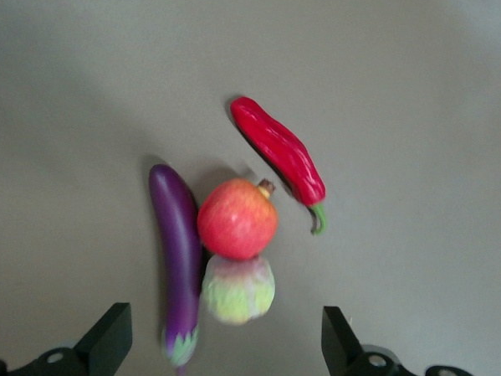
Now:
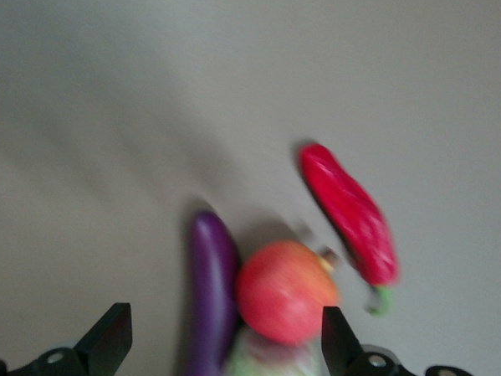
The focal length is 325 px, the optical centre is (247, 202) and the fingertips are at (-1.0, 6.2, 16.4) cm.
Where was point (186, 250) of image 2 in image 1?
[149, 201]
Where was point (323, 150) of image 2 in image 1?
[248, 100]
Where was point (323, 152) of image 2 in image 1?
[249, 102]
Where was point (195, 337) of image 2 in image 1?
[171, 272]
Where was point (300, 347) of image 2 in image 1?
[255, 260]
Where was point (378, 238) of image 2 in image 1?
[304, 165]
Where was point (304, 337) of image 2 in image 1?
[257, 252]
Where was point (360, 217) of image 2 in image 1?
[287, 150]
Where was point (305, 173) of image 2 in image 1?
[237, 122]
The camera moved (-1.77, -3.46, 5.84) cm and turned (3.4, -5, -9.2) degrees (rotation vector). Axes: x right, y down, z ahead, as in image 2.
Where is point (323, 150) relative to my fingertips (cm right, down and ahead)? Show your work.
Same point in image 1: (248, 100)
Lens distortion: small
Without the rotation = (248, 100) rotated by (-3.4, 5, 9.2) degrees = (291, 124)
Parallax in x = 291 - 323 = -32 px
Pixels from centre = 291 - 247 = 44 px
Depth = (focal length * move right - pixels from centre * move ahead) / parallax = (325 * (-1.77) - 44 * 5.84) / (-32) = (-575.25 - 256.96) / (-32) = -832.21 / (-32) = 26.0 cm
Right of the camera = (x - centre x) * depth / focal length = (323 - 247) * 26.0 / 325 = 6.1 cm
Down from the camera = (y - centre y) * depth / focal length = (150 - 202) * 26.0 / 325 = -4.2 cm
From the fingertips = (right, down, depth) - fingertips = (6.1, -4.2, 26.0) - (-1.0, 6.2, 16.4) = (7.1, -10.4, 9.6) cm
Between the fingers? no
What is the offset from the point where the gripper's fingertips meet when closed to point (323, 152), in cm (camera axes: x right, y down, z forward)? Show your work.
Same point in image 1: (249, 102)
Lens distortion: small
Without the rotation = (249, 102) rotated by (-3.4, 5, 9.2) degrees = (291, 126)
Parallax in x = 291 - 323 = -32 px
Pixels from centre = 291 - 247 = 44 px
Depth = (focal length * move right - pixels from centre * move ahead) / parallax = (325 * (-1.77) - 44 * 5.84) / (-32) = (-575.25 - 256.96) / (-32) = -832.21 / (-32) = 26.0 cm
Right of the camera = (x - centre x) * depth / focal length = (323 - 247) * 26.0 / 325 = 6.1 cm
Down from the camera = (y - centre y) * depth / focal length = (152 - 202) * 26.0 / 325 = -4.0 cm
From the fingertips = (right, down, depth) - fingertips = (6.1, -4.0, 26.0) - (-1.0, 6.2, 16.4) = (7.1, -10.2, 9.6) cm
Between the fingers? no
